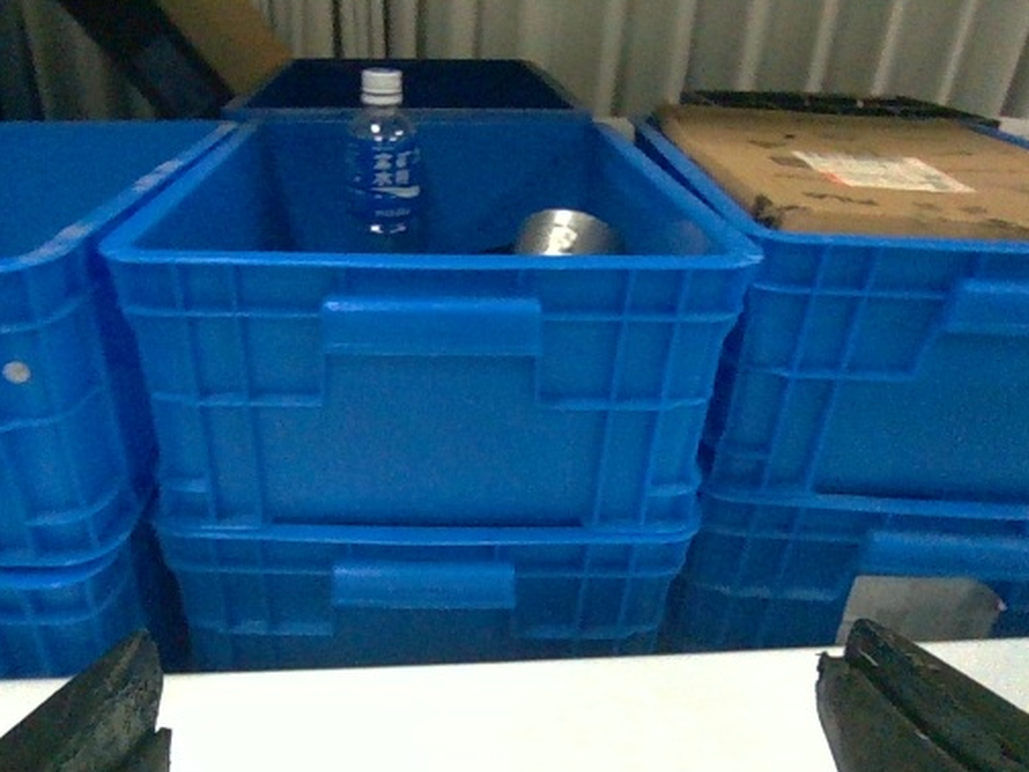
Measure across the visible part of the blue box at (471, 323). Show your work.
True size ≈ 28.9 cm
Endpoints: (131, 322), (731, 325)
Apparent size = sqrt((731 - 131)^2 + (325 - 322)^2) = 600 px
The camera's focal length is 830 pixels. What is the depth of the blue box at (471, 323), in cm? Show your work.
Distance from the camera = focal length * true size / apparent size = 830 * 28.9 / 600 = 40.0 cm
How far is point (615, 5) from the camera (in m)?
1.667
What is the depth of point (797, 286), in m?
0.426
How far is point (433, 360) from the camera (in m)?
0.401
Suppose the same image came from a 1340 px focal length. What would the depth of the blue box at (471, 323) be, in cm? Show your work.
Distance from the camera = focal length * true size / apparent size = 1340 * 28.9 / 600 = 64.5 cm
